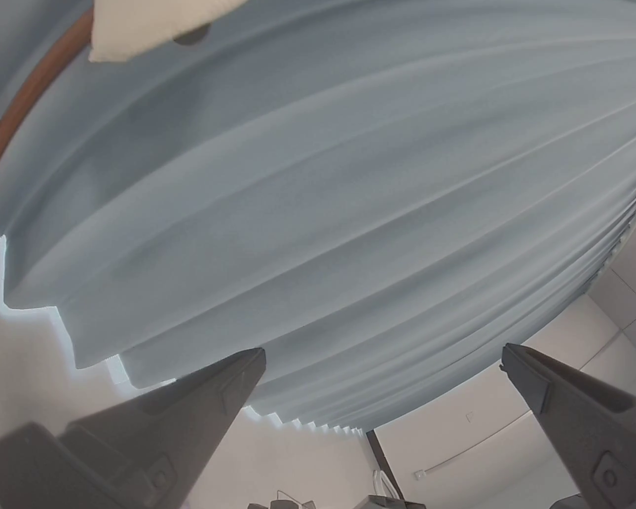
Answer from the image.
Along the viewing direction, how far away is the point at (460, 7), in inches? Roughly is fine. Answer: Approx. 9 in
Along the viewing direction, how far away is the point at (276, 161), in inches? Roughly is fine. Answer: Approx. 14 in
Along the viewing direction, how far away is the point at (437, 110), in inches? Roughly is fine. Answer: Approx. 14 in
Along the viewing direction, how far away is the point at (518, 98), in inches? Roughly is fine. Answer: Approx. 13 in
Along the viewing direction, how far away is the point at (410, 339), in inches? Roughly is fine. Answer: Approx. 33 in
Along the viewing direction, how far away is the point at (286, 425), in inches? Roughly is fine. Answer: Approx. 48 in
